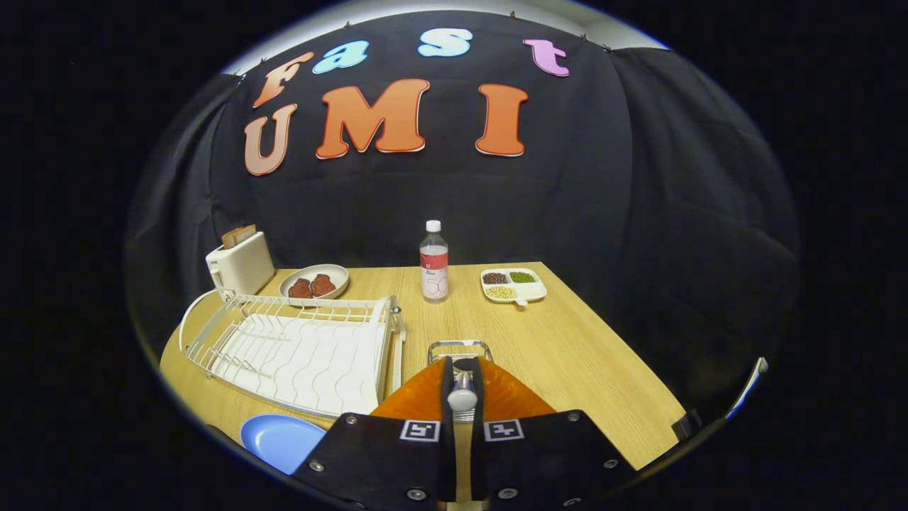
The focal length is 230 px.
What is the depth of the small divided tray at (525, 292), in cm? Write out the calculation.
True span: about 14.7 cm
Edges: (482, 286), (545, 286)
Apparent span = 545 - 482 = 63 px
Distance = focal length * true span / apparent span = 230 * 14.7 / 63 = 53.7 cm
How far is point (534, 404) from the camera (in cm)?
8.2
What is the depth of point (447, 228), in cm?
70.1
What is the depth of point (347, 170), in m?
0.577
